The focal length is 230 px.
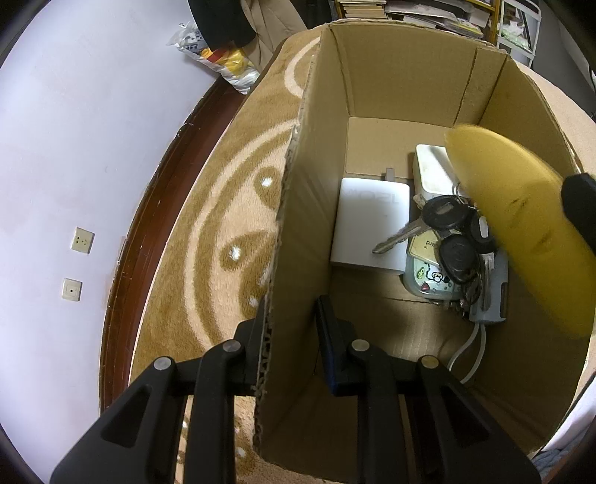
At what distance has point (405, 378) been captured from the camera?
6.4 centimetres

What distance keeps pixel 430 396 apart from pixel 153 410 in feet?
0.272

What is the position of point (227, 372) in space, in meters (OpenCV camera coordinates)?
(-0.023, 0.043, 0.066)

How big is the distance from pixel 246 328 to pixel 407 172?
0.170 meters

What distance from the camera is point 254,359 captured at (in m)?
0.075

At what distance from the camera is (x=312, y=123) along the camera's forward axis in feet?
0.297

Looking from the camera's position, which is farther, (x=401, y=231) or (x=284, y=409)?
(x=401, y=231)

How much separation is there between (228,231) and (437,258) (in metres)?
0.185

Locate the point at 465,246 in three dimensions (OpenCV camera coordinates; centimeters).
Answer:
(10.5, 0.2, 11.3)

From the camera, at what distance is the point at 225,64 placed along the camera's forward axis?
72.4cm

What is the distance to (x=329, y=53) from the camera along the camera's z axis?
11.0 cm

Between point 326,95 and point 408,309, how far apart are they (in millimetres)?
151

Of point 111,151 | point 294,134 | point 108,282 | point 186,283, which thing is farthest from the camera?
point 108,282

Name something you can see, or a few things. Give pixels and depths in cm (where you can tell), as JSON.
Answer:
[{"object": "white flat block", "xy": [368, 226], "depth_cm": 14.4}, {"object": "yellow disc", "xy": [522, 223]}, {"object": "open cardboard box", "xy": [410, 67], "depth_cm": 12.2}, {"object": "white case", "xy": [431, 171], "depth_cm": 13.7}, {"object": "dark skirting board", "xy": [149, 238], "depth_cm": 88.5}, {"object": "white cable", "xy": [482, 351]}]

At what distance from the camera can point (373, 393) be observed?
5.4 cm

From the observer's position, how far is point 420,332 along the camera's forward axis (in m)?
0.140

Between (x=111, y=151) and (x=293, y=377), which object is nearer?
(x=293, y=377)

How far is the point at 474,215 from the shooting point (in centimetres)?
10.9
